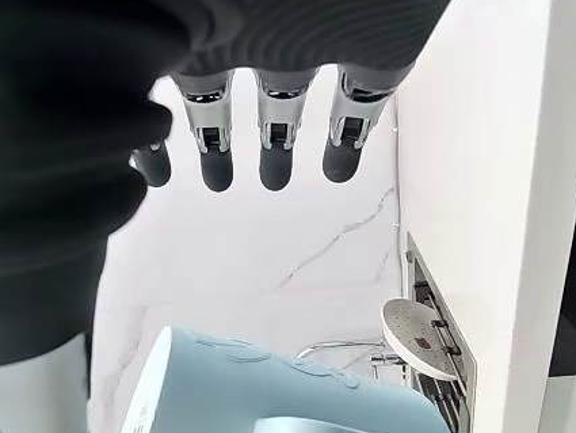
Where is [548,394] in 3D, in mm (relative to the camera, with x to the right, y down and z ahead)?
(305, 211, 530)

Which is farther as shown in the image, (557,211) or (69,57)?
(557,211)

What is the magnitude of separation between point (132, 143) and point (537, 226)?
0.42 m

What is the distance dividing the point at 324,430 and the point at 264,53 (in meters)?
0.09

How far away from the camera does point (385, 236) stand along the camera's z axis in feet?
3.33

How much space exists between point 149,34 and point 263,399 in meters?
0.10

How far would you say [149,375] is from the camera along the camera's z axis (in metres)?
0.13

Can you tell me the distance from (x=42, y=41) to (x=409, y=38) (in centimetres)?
7.1

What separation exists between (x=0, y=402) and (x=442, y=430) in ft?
0.39

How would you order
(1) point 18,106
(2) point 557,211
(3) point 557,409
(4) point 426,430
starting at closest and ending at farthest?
(1) point 18,106 → (4) point 426,430 → (2) point 557,211 → (3) point 557,409

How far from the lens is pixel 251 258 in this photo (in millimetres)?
1036

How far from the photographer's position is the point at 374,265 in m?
1.05

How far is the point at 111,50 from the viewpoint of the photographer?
0.167 feet

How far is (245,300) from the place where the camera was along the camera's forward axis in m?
1.09

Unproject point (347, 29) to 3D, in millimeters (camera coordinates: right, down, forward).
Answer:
(10, -34, 82)

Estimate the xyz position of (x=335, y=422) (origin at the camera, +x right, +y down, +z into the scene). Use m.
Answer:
(0.013, 0.057, 0.117)

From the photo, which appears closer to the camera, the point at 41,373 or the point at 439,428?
the point at 41,373

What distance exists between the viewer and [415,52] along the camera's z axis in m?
0.10

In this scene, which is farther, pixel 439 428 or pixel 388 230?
pixel 388 230

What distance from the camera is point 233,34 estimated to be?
0.08m

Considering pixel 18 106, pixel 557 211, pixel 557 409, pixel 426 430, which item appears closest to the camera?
pixel 18 106

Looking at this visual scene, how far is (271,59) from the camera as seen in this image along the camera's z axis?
0.284 feet

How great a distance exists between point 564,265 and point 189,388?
1.319 ft
